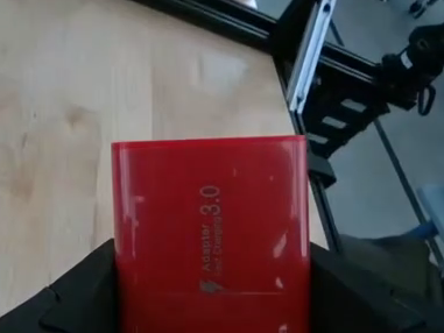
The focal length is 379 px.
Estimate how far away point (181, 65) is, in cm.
42.9
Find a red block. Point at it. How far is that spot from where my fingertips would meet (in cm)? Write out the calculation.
Where the fingertips would meet: pixel (204, 251), depth ≈ 11.0 cm
Red block: pixel (210, 252), depth ≈ 8.4 cm
Ahead = object depth - fingertip depth = 8.4 - 11.0 = -2.6 cm
Right of the fingertips ≈ -0.1 cm
Down from the fingertips ≈ -0.4 cm
Straight-line distance = √(ahead² + right² + down²) = √((-2.6)² + (-0.1)² + (-0.4)²) = 2.6 cm
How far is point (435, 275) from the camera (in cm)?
58.0
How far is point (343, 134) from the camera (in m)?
0.655
